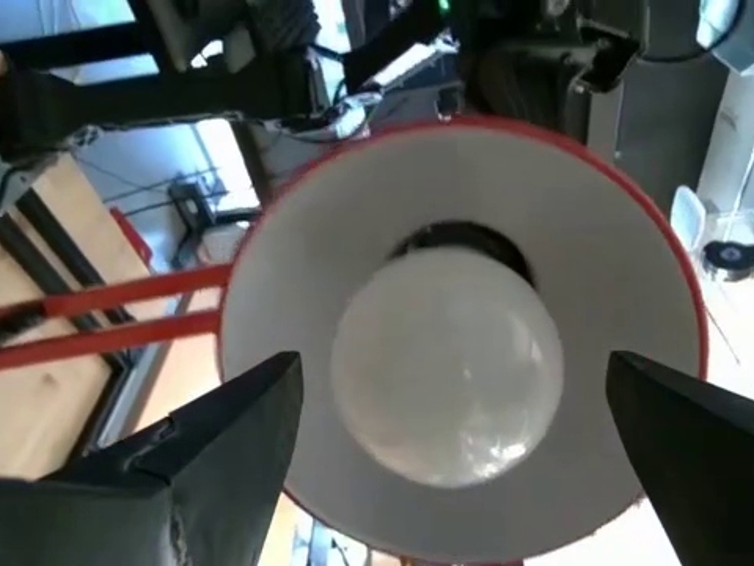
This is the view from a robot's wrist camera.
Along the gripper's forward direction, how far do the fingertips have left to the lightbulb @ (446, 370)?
2.2 centimetres
